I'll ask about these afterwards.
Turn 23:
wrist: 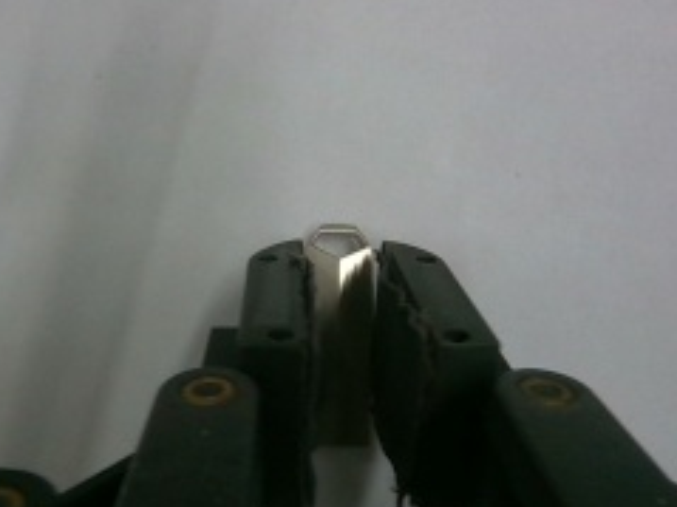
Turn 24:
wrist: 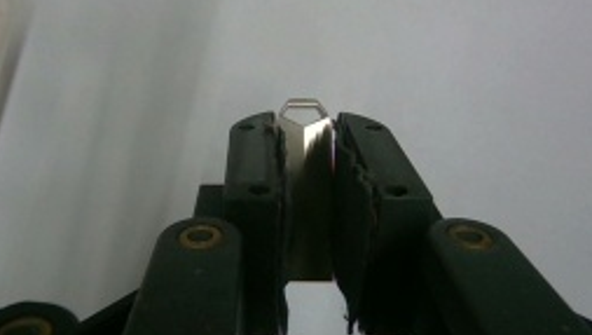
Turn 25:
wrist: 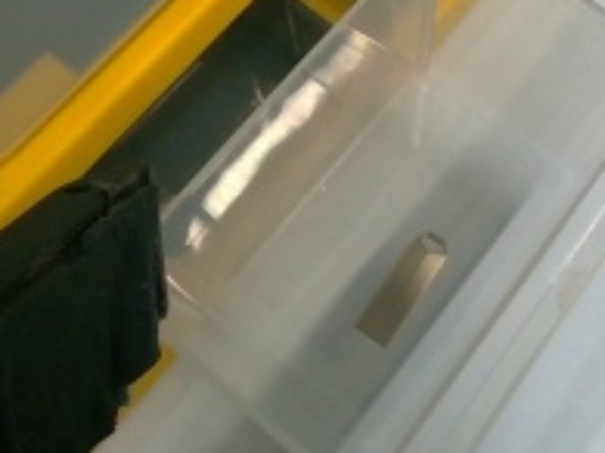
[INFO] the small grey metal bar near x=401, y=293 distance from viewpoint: 237 mm
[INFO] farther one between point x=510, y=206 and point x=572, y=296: point x=510, y=206
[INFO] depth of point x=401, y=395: 229 mm
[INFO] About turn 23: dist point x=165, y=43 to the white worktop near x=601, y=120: 86 mm
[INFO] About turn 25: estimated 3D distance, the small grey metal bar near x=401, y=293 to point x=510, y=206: 51 mm
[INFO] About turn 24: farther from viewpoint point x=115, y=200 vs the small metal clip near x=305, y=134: point x=115, y=200
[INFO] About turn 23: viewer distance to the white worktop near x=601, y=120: 124 mm
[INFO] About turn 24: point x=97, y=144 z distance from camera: 169 mm
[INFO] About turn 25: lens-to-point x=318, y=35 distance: 252 mm
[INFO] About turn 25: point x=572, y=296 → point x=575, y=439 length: 103 mm
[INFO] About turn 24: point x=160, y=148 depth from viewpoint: 170 mm
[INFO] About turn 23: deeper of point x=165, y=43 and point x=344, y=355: point x=165, y=43
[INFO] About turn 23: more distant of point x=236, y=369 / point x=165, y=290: point x=165, y=290
